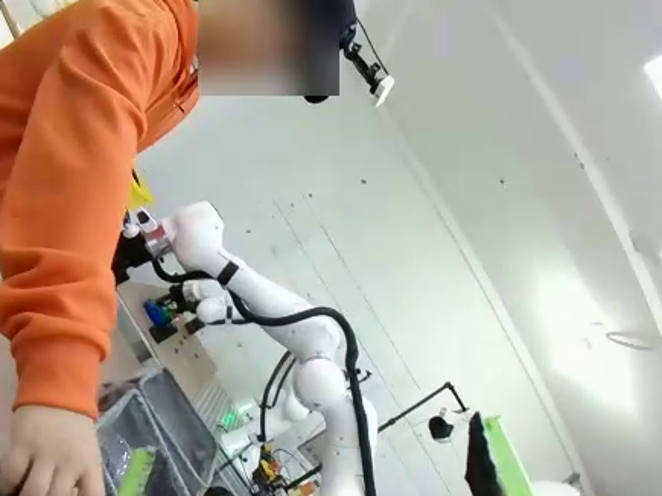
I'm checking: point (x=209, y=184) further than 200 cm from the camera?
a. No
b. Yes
b. Yes
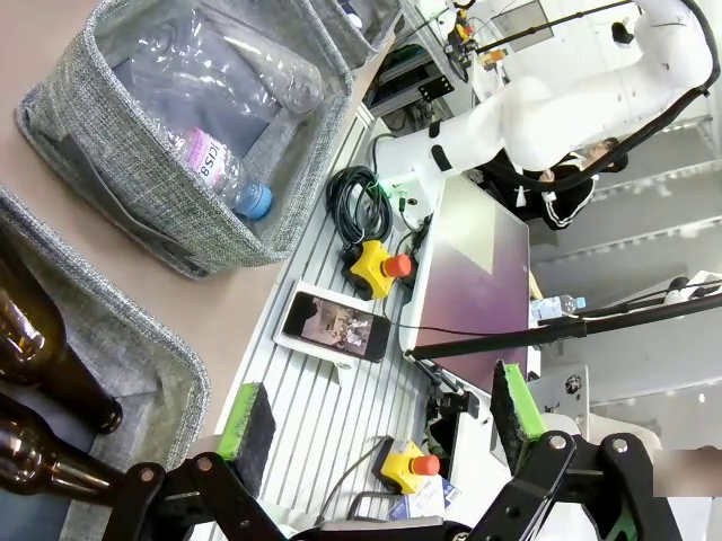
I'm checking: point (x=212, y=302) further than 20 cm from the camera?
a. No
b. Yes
b. Yes
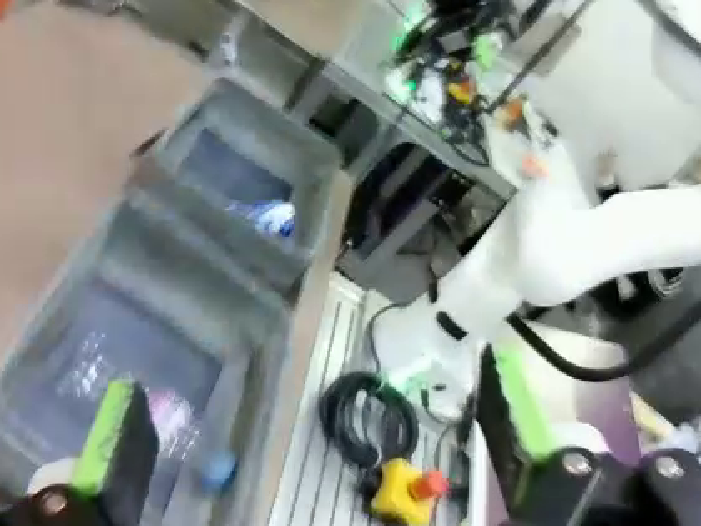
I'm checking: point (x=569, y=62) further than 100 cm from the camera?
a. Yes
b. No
a. Yes
